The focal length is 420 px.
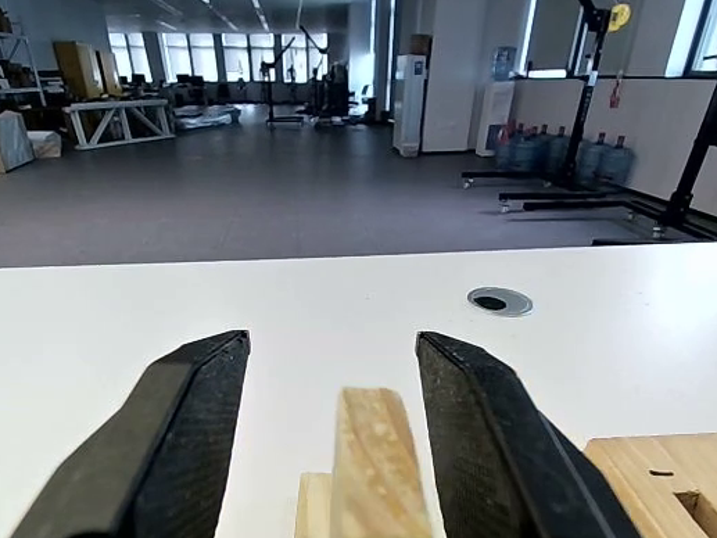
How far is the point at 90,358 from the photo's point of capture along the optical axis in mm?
304

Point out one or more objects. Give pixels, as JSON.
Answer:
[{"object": "wooden bar", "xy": [377, 484]}]

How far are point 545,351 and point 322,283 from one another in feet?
0.70

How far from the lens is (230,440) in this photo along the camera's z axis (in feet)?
0.26

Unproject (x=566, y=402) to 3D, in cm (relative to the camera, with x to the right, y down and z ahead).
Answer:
(13.5, 8.7, 27.2)

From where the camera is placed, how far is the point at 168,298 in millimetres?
392

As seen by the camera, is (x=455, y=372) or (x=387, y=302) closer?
(x=455, y=372)

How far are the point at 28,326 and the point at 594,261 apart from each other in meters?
0.57

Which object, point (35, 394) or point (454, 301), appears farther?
point (454, 301)

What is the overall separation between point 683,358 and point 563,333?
81 millimetres

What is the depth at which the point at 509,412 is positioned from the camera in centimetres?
6.3

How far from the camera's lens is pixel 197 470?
2.56 inches

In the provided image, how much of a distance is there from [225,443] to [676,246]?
2.057 ft

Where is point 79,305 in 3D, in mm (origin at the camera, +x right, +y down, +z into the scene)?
(-255, 34, 376)

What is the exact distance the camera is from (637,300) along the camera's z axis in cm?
40.6

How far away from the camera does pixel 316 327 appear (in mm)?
350

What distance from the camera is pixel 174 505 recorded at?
57 millimetres

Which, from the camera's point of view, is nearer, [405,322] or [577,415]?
[577,415]
